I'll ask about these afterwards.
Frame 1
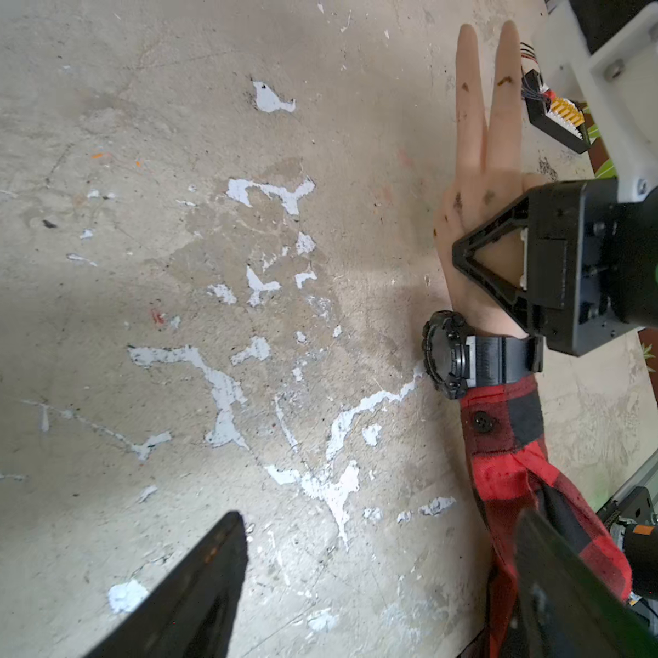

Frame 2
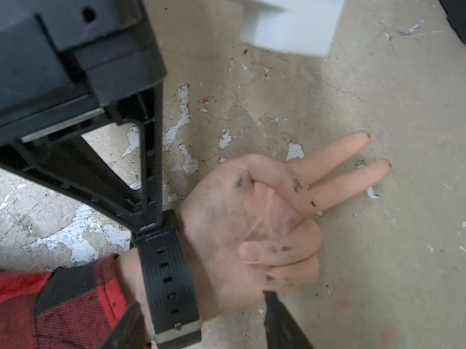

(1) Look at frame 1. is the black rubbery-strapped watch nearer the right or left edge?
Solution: right
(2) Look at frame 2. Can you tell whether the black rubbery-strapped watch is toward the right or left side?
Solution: left
